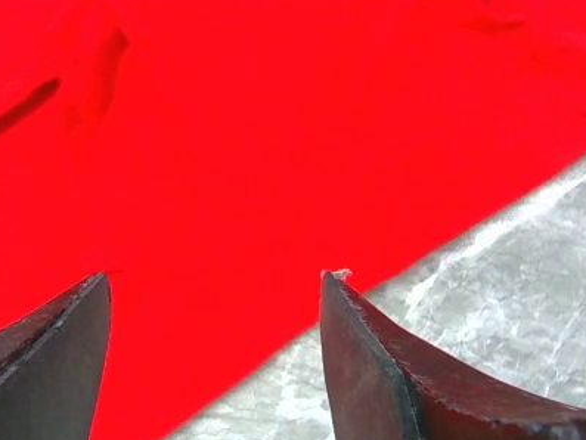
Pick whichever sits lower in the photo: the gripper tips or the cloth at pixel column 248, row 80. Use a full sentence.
The gripper tips are lower in the photo.

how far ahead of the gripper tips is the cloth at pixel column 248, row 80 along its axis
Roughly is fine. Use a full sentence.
Counting only the direction the gripper points, the cloth at pixel column 248, row 80 is ahead of the jaw tips by 18 cm.

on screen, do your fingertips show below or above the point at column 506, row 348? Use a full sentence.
In the camera image, the fingertips are above the point at column 506, row 348.

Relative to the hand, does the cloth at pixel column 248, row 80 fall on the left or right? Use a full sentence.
Horizontally, the cloth at pixel column 248, row 80 is offset from the gripper to the right.

